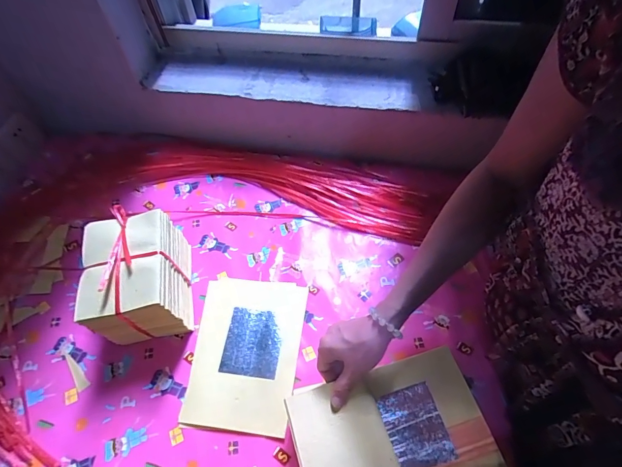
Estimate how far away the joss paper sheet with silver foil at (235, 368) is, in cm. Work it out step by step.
Endpoints: (255, 280), (231, 431)
Real size ≈ 24.1 cm
Size in the image = sqrt((255 - 231)^2 + (431 - 280)^2) = 153 px
Focal length ≈ 360 px
Depth = focal length * real size / size in the image = 360 * 24.1 / 153 = 56.7 cm
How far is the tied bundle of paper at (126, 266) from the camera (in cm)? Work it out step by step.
Endpoints: (119, 204), (119, 344)
Real size ≈ 22.4 cm
Size in the image = 344 - 204 = 140 px
Depth = focal length * real size / size in the image = 360 * 22.4 / 140 = 57.6 cm
